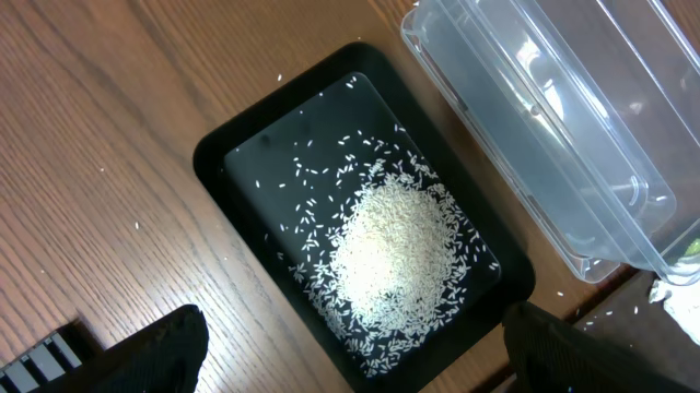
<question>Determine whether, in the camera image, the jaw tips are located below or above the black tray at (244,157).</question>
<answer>In the camera image, the jaw tips are below the black tray at (244,157).</answer>
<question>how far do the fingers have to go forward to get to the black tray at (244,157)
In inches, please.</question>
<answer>9.2 inches more.</answer>
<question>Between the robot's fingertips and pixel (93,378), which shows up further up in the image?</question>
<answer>The robot's fingertips are further up in the image.</answer>
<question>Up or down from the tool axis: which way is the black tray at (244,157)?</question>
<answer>Move the gripper down.</answer>
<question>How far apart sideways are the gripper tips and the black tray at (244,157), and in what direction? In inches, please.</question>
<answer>For the black tray at (244,157): 3.9 inches left.</answer>
